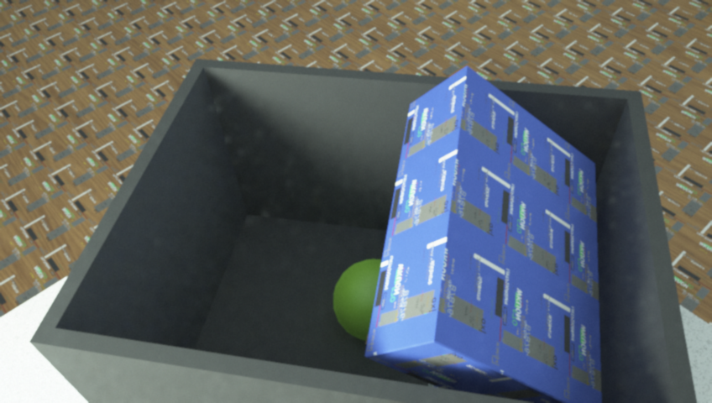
what is distance of the box at column 489, row 253 to the camera
Tell me briefly.
Answer:
It's 0.40 metres away.
camera to the point at column 4, row 177 distance pls
Tell me briefly.
Answer:
Approximately 2.01 metres.
How far is the point at column 531, row 69 from the box at column 489, row 253? Tell me briefly.
Answer:
roughly 2.00 metres
Is the point at column 581, row 285 further back in the scene than the point at column 531, row 69? (yes/no)
Answer:
No.
What's the 3D distance the point at column 505, row 60 to the point at column 4, row 177? Tell me briefly.
Answer:
Around 1.82 metres.
Okay, the point at column 413, row 161 versus the point at column 505, row 60: which one's closer to the camera? Tell me briefly.
Answer:
I'd say the point at column 413, row 161.
Is the point at column 44, row 179 further away from the camera than the point at column 477, row 387? (yes/no)
Answer:
Yes.
